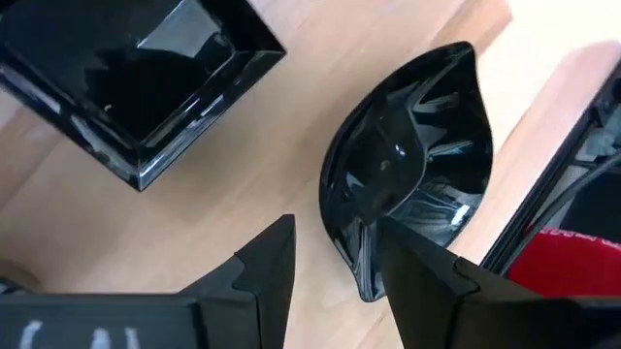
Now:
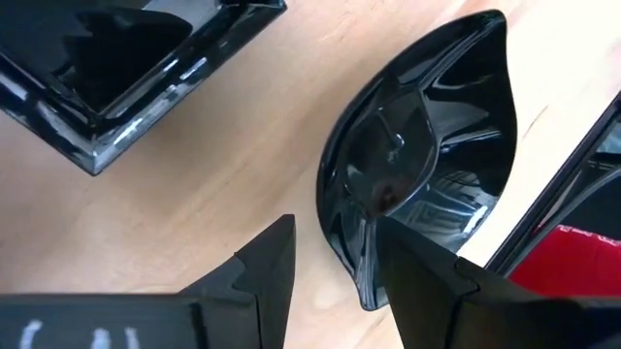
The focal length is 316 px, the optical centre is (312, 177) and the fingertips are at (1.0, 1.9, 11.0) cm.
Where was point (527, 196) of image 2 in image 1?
[515, 197]
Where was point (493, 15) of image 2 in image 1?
[463, 47]
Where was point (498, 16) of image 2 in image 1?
[467, 47]
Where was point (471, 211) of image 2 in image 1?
[454, 208]
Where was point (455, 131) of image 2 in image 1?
[438, 141]
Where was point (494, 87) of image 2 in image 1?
[469, 104]
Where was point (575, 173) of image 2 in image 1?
[558, 176]
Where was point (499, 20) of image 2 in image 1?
[467, 51]
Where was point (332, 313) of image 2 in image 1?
[337, 312]
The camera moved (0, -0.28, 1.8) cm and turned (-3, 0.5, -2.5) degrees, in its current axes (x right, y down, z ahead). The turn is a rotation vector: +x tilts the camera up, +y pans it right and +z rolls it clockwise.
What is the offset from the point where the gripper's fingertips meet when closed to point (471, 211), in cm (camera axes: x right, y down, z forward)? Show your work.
Same point in image 1: (454, 208)
Lens distortion: small
Corrected for the turn = (454, 208) rotated by (3, -0.5, 2.5) degrees = (449, 197)
Parallax in x = 449 - 471 = -22 px
Pixels from centre = 449 - 312 = 137 px
Depth = (focal length × move right - pixels from centre × move ahead) / parallax = (316 × 0 - 137 × 1.8) / (-22) = (0 - 246.6) / (-22) = -246.6 / (-22) = 11.2 cm
Right of the camera = (x - centre x) × depth / focal length = (471 - 312) × 11.2 / 316 = 5.6 cm
Down from the camera = (y - centre y) × depth / focal length = (211 - 177) × 11.2 / 316 = 1.2 cm
From the fingertips = (right, down, depth) - fingertips = (5.6, 1.2, 11.2) - (1.0, 1.9, 11.0) = (4.6, -0.7, 0.2) cm
Would closing now pinch that exact spot? maybe
